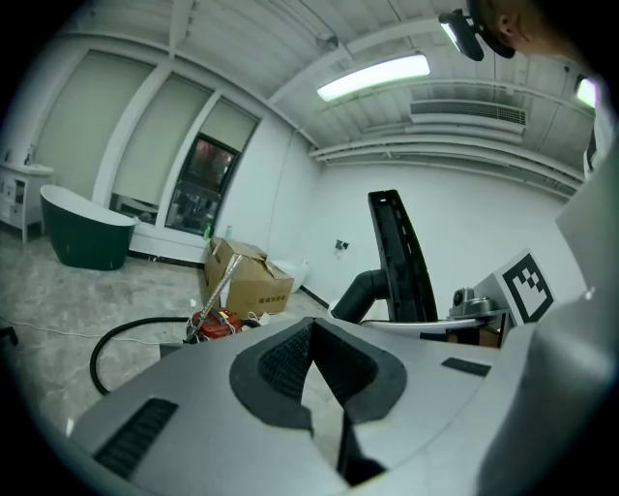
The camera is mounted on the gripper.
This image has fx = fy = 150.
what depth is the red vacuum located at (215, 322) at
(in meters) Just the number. 0.617
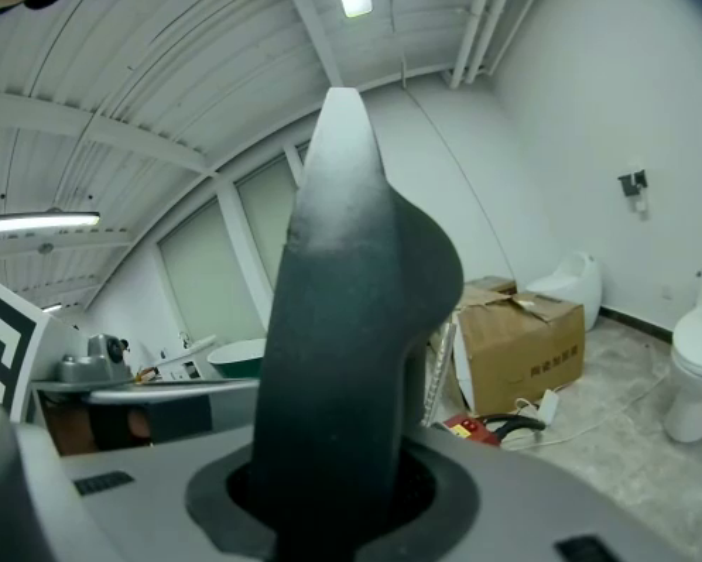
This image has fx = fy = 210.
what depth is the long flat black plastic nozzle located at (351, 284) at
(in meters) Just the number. 0.058
